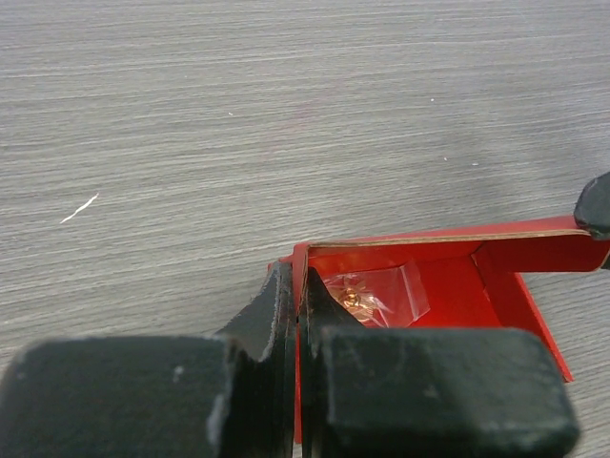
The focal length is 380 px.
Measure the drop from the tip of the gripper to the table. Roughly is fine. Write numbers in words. Six centimetres.
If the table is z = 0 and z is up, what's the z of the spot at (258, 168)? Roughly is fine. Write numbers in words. Zero centimetres.
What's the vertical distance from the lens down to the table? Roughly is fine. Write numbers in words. Twenty centimetres.
